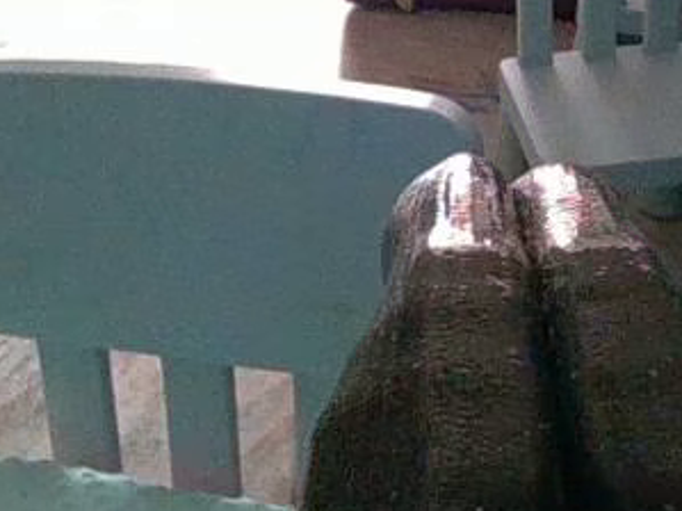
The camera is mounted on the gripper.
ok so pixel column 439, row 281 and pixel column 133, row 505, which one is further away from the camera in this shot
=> Pixel column 133, row 505.
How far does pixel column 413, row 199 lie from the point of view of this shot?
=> 3.3 inches.
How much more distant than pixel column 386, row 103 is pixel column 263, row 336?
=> 3.7 inches.
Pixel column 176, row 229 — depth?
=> 22.9 inches.
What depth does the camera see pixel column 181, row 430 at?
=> 26.0 inches.
